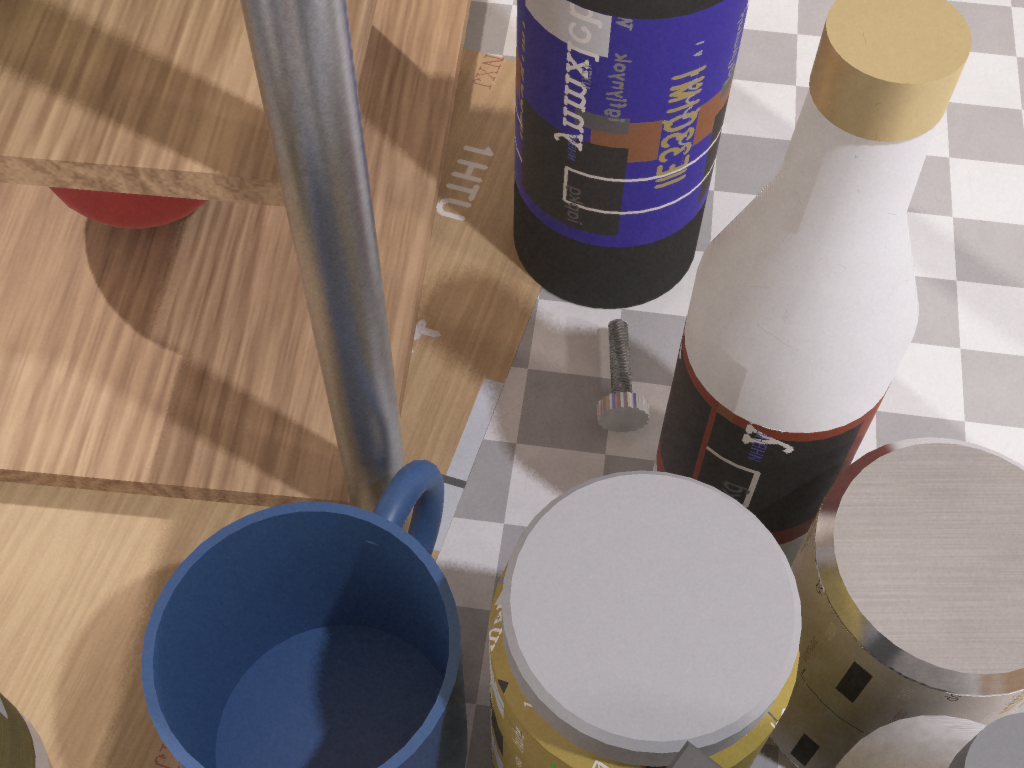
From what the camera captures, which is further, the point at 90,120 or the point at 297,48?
the point at 90,120

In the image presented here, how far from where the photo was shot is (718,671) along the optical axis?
29.0cm

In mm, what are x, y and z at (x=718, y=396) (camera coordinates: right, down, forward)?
(57, 3, 351)

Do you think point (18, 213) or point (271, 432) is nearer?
point (271, 432)

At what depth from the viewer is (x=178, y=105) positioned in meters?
0.317

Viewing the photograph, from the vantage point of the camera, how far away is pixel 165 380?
1.564ft

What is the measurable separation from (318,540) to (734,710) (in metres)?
0.142

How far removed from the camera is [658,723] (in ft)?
0.930

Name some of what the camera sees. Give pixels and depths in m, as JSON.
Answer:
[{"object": "can", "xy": [908, 597], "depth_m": 0.328}, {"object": "bottle", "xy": [816, 274], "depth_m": 0.307}]

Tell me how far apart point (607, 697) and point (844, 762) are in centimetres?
5.8

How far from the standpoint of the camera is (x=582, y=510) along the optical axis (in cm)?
31.1

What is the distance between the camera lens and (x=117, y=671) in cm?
42.8

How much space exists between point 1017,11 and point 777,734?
0.380 metres

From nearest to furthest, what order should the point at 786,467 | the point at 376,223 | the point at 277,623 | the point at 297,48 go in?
the point at 297,48 → the point at 786,467 → the point at 277,623 → the point at 376,223

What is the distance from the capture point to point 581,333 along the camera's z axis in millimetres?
503

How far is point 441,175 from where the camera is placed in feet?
1.785

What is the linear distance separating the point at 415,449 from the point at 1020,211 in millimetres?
276

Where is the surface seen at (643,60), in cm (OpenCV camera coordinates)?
(4.1, -10.0, 39.5)
